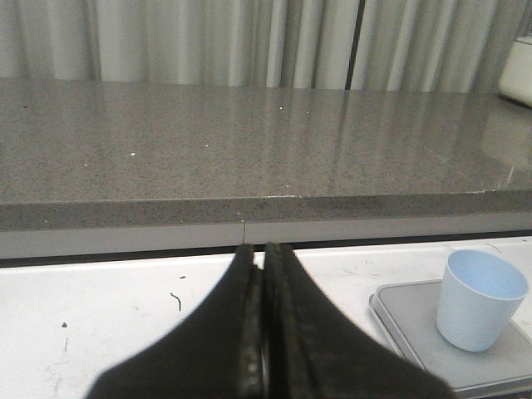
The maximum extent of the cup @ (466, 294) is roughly 102 mm.
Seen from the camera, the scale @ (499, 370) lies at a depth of 402 mm.
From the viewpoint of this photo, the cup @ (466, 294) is 386 mm away.
